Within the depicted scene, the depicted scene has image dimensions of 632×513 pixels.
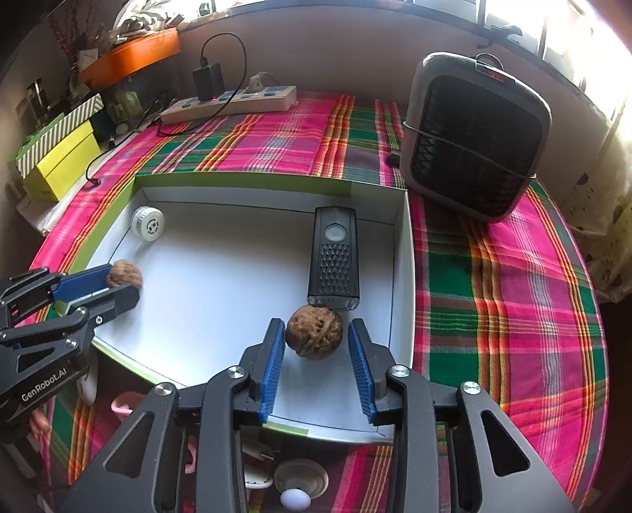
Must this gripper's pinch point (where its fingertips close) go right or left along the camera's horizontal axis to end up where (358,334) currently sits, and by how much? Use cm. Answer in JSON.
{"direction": "right", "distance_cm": 1.8}

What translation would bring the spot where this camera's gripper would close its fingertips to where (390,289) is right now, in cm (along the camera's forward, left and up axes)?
(1.6, -4.6, 2.1)

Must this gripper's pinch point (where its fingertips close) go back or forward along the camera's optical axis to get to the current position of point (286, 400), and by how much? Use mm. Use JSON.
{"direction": "back", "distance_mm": 18}

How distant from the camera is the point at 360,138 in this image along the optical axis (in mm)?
259

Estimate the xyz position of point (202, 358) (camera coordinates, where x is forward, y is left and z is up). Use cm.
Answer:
(12.3, 6.5, -5.5)

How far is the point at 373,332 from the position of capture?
131 mm

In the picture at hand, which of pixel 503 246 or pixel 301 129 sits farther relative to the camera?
pixel 301 129

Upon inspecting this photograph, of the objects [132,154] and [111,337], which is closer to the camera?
[111,337]

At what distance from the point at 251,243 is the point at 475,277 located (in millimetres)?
166

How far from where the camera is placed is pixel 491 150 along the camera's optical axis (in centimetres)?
12.6

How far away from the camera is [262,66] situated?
1.218 ft

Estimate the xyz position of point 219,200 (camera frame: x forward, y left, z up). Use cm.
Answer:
(18.6, 7.9, 5.3)

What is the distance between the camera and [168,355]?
0.122 m

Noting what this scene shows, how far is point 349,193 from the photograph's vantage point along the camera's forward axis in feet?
0.520

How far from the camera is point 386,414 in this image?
0.061 metres

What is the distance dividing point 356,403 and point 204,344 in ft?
0.299

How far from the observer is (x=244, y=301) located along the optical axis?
14.3cm

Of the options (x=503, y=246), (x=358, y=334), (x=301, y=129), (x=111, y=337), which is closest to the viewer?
(x=358, y=334)

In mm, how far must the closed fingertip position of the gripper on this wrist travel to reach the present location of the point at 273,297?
34

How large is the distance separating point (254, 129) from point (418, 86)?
8.71 inches

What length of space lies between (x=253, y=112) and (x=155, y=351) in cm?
35.3

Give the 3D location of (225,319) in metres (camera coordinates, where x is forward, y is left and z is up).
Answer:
(0.136, 0.053, -0.033)

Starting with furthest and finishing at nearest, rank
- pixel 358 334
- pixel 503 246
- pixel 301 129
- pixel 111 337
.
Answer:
pixel 301 129 > pixel 503 246 > pixel 111 337 > pixel 358 334

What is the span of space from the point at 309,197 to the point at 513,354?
0.610ft

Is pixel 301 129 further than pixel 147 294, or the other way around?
pixel 301 129

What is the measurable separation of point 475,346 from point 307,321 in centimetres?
11.0

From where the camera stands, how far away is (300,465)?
3.29 inches
